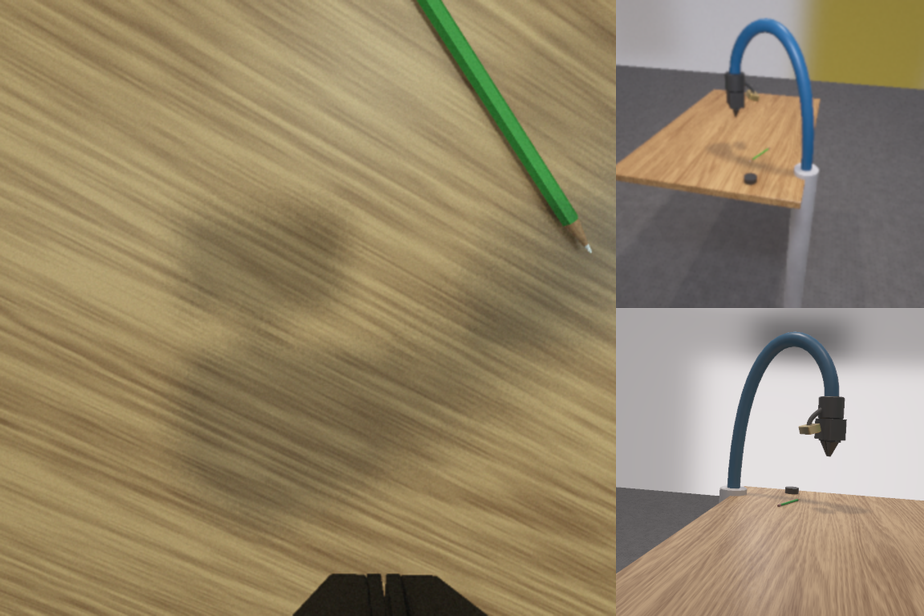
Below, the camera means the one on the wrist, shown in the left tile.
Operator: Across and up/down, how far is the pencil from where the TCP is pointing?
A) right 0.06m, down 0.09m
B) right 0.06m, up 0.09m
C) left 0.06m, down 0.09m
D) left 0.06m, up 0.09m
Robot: B
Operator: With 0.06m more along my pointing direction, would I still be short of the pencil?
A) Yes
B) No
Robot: A
